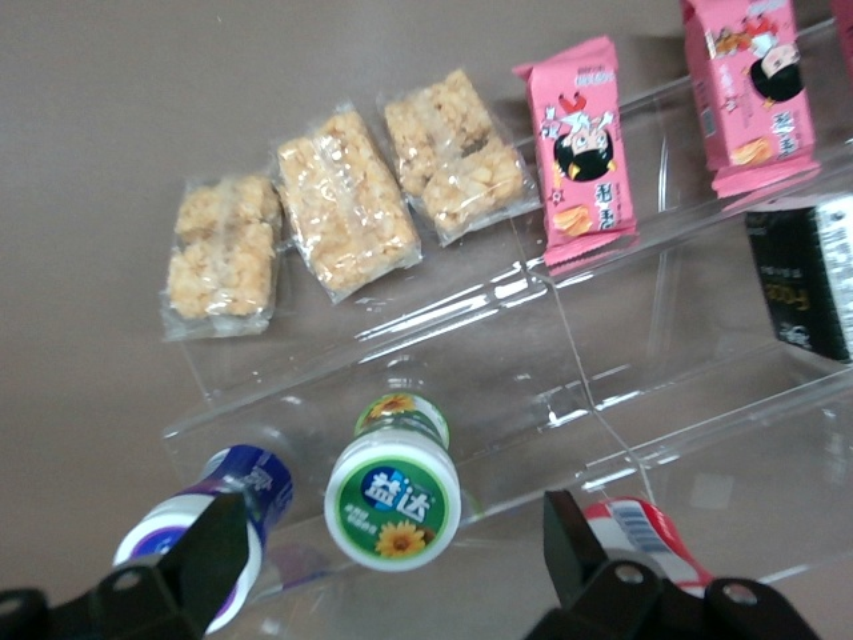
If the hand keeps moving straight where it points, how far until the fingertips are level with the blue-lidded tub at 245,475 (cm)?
around 9.6 cm

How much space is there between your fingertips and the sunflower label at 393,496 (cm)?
around 5.2 cm

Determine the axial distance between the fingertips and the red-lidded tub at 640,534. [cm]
around 3.8 cm

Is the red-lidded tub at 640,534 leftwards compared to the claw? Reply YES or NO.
NO

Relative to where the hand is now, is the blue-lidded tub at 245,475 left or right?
left

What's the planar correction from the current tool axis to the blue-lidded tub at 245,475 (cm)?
left: 8.4 cm, down: 3.7 cm

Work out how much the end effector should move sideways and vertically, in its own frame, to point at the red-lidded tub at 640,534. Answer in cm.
right: 9.0 cm, down: 3.4 cm

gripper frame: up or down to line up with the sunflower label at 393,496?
down

